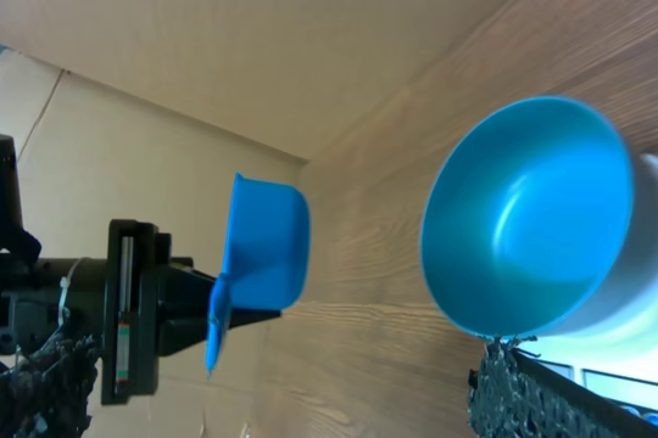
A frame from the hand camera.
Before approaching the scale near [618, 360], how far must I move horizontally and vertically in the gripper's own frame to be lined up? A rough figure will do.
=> Right: 21 centimetres, down: 12 centimetres.
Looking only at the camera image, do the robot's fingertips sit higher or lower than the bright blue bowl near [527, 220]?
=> Lower.
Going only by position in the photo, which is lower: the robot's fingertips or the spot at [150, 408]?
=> The spot at [150, 408].
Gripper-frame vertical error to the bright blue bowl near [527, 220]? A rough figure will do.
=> Down: 7 centimetres.
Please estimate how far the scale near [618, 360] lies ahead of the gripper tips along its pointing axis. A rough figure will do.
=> About 12 centimetres.
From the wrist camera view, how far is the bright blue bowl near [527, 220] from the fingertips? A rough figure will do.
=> About 30 centimetres.
